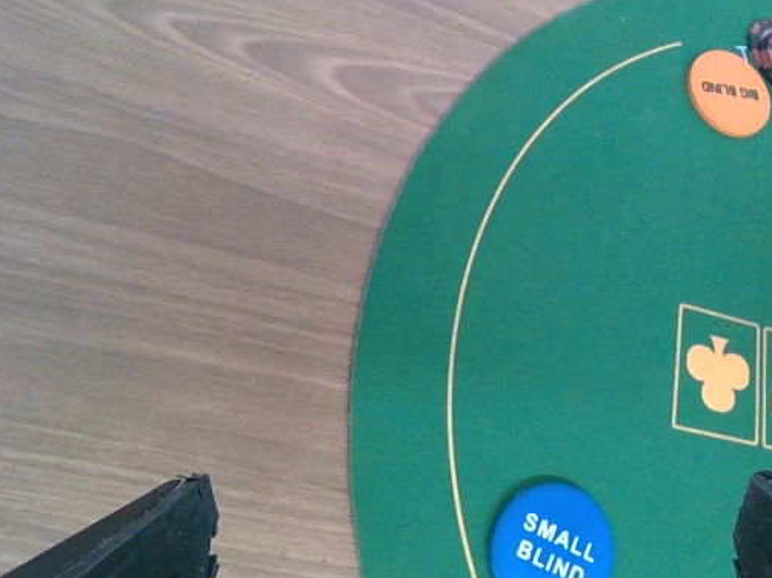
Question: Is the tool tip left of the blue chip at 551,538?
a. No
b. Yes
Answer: b

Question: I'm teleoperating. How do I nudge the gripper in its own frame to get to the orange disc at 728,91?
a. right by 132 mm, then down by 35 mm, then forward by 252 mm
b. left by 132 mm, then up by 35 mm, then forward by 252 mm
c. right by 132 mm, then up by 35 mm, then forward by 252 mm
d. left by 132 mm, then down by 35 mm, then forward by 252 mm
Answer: c

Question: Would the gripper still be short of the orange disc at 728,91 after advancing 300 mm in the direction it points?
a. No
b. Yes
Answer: a

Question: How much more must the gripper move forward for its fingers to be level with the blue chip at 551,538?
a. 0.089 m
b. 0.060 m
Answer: a

